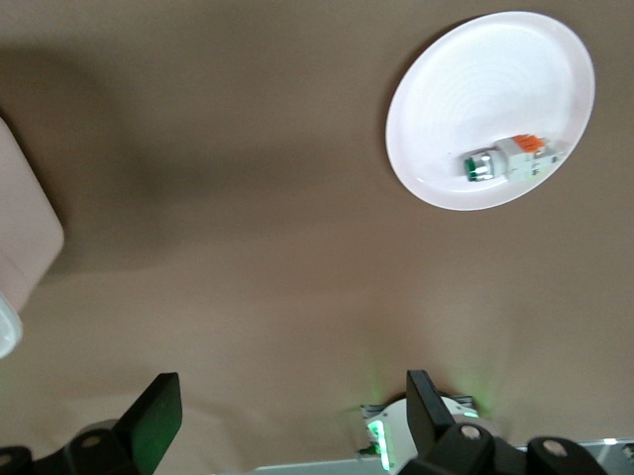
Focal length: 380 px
(1) For the fingers to point straight at the small white-and-green switch at (x=506, y=158), how much horizontal and vertical travel is needed?
Solution: 0.19 m to the right and 0.11 m up should do it.
(2) For the fingers to point straight at the pink plate at (x=465, y=89), how much horizontal and vertical travel is needed?
Solution: 0.15 m to the right and 0.17 m up should do it.
(3) I need the approach-axis distance from the fingertips to the pink plate at (x=465, y=89).
Solution: 0.20 m in the pointing direction.
(4) What's the along-axis gap between the gripper tips and the small white-and-green switch at (x=506, y=158)?
Solution: About 0.21 m, forward only.
